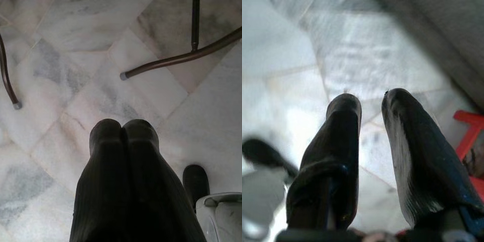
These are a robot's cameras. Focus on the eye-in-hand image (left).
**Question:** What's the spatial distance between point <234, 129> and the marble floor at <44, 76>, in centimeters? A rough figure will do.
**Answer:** My estimate is 64 cm.

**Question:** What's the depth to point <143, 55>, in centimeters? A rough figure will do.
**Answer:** It's roughly 69 cm from the lens.

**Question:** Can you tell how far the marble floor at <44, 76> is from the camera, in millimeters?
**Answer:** Roughly 731 mm.

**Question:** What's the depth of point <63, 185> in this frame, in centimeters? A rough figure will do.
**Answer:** Roughly 67 cm from the viewpoint.

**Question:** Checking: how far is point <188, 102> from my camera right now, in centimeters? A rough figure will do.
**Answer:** Its depth is about 65 cm.

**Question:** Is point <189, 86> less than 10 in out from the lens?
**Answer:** no

